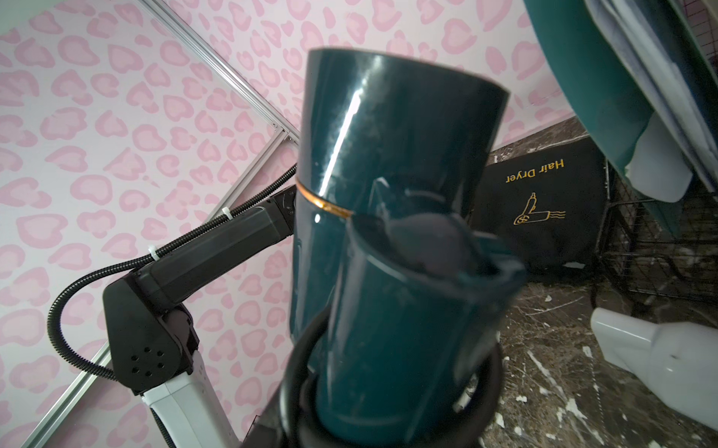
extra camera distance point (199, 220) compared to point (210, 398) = 372 mm
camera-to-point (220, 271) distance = 338 mm
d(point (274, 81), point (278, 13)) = 186 mm
